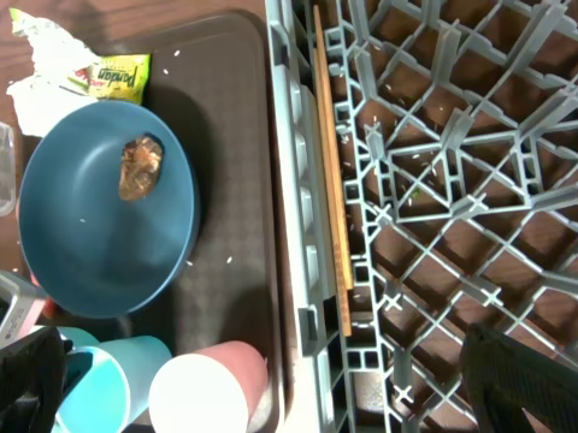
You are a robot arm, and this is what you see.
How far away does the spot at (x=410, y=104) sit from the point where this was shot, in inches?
12.8 inches, roughly.
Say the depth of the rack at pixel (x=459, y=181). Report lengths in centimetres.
The rack at pixel (x=459, y=181) sits about 30.2 centimetres away.
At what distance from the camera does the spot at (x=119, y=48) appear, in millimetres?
The depth is 413 millimetres.
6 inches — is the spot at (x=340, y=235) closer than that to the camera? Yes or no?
No
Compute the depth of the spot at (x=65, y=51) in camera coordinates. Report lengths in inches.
Depth: 15.3 inches.
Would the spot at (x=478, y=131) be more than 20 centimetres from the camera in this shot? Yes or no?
Yes
